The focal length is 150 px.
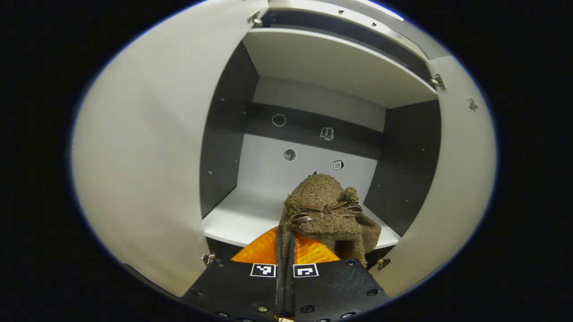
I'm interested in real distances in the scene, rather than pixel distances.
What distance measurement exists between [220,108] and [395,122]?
0.507 metres

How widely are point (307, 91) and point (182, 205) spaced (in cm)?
47.0

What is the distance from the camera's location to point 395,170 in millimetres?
345

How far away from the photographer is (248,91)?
1.174 ft

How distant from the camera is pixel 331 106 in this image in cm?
41.5

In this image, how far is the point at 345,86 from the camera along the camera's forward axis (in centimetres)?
37.1

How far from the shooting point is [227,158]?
34.2 cm

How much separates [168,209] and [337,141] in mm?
469

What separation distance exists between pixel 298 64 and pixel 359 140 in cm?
33.4

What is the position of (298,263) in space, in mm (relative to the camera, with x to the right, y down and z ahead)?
(9, 76, 74)

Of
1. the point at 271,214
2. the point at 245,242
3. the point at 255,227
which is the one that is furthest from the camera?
the point at 271,214

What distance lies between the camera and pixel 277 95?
41.1 cm

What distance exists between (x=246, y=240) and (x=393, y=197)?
412 mm

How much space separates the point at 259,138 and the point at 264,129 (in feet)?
0.122

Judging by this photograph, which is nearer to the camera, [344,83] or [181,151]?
[181,151]

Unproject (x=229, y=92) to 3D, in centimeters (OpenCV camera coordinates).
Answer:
(-11.3, -16.4, 24.3)

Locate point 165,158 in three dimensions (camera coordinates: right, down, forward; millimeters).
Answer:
(-137, -7, 122)

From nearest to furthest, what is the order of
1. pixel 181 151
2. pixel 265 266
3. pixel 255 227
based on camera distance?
pixel 265 266 → pixel 181 151 → pixel 255 227

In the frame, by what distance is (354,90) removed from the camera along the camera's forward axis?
37.2 cm

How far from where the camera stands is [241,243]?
20.8 centimetres

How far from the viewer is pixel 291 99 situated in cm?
41.3

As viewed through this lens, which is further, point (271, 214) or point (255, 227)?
point (271, 214)

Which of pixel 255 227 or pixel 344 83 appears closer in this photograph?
pixel 255 227
